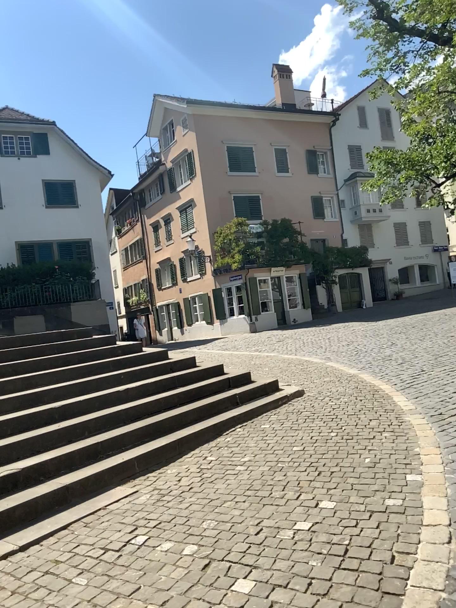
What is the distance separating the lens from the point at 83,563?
2.87 metres

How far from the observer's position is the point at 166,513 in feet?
11.1

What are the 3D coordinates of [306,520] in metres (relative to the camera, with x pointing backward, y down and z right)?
(-3.05, 1.31, 0.47)

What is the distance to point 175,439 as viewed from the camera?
4957 millimetres

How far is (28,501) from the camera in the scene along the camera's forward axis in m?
3.69

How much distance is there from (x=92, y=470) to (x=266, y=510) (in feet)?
5.62

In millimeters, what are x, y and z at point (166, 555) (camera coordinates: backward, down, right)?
(-2822, 1413, -349)

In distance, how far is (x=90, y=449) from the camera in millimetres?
4562

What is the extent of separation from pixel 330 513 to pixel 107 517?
4.93 feet

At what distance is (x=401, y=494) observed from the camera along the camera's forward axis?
3258 mm

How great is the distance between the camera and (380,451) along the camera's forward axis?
4.14 meters

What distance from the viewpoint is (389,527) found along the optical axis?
285 centimetres

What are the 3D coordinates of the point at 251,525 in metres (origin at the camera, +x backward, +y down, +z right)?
(-3.07, 1.35, 0.14)

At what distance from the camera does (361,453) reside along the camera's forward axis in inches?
164
